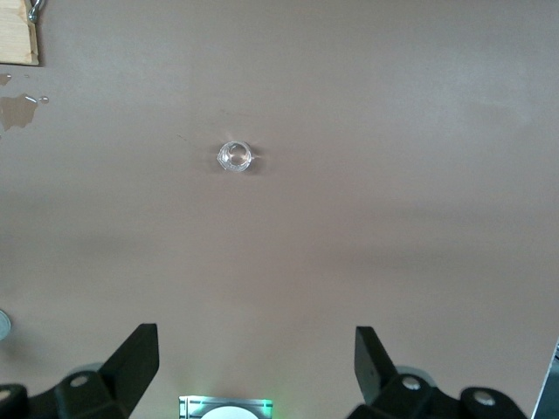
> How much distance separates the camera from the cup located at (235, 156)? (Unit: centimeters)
about 58 centimeters
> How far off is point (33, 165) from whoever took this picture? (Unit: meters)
about 0.58 meters
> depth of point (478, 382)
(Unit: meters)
about 0.72 meters
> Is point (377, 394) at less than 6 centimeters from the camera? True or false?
false
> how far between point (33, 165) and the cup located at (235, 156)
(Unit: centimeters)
about 35 centimeters
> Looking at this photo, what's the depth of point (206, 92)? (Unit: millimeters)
about 555 millimeters
